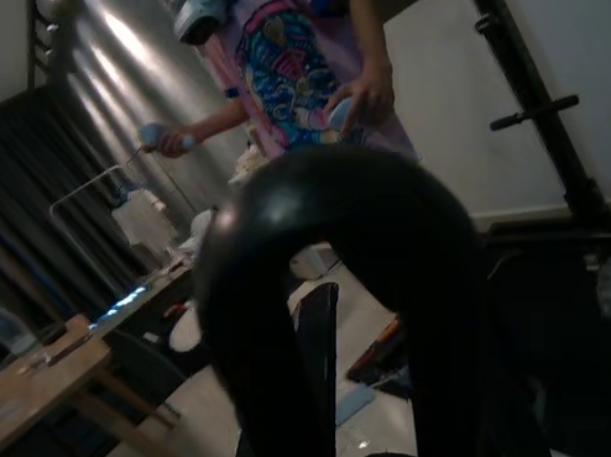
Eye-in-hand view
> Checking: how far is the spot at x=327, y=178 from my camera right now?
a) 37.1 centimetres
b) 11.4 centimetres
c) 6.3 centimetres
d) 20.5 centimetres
c)
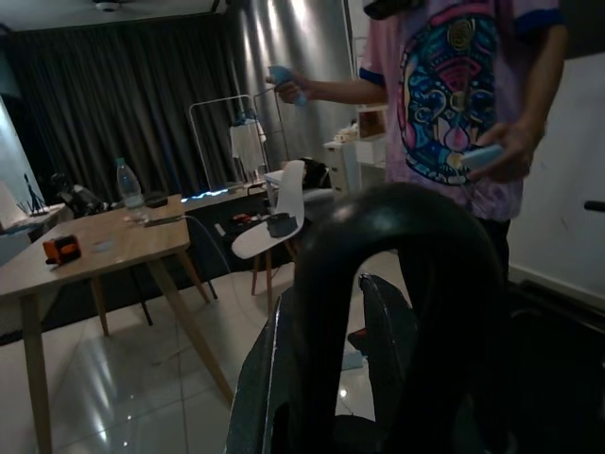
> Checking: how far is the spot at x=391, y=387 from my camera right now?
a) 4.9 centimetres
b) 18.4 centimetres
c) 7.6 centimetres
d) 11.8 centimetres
c)
